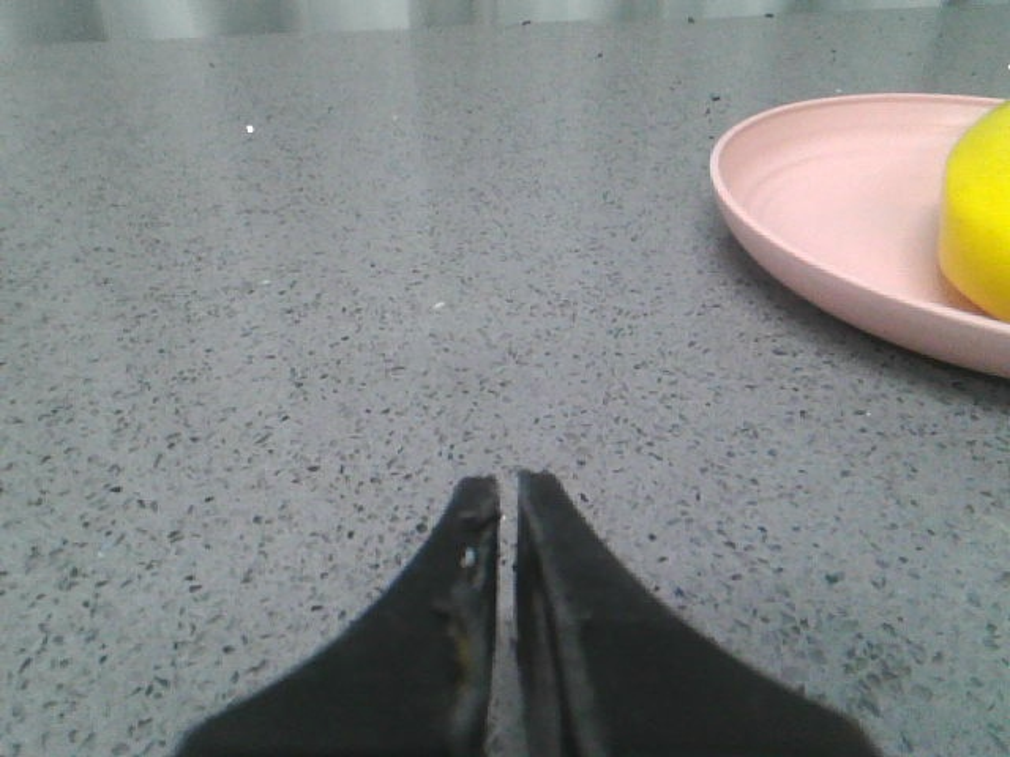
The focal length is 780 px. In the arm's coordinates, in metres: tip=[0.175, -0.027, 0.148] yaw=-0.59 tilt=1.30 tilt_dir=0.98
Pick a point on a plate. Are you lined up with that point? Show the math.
Plate: at (829, 185)
Spot straight below the gripper: (494, 708)
Offset right in the image ≈ 0.128 m
Offset up in the image ≈ 0.207 m
Image right, in the arm's axes = (cos(yaw), sin(yaw)) = (cos(-0.59), sin(-0.59)) = (0.831, -0.556)
Image up, in the arm's axes = (-sin(yaw), cos(yaw)) = (0.556, 0.831)
Move = offset right × image right + offset up × image up = 0.128 × (0.831, -0.556) + 0.207 × (0.556, 0.831) = (0.221, 0.101) m
New position = tip + move = (0.175, -0.027) + (0.221, 0.101) = (0.396, 0.074) m
Length of the move = √(0.221² + 0.101²) = 0.243 m
Lined up (within 0.02 m)? 0.243 ≥ 0.02, so no
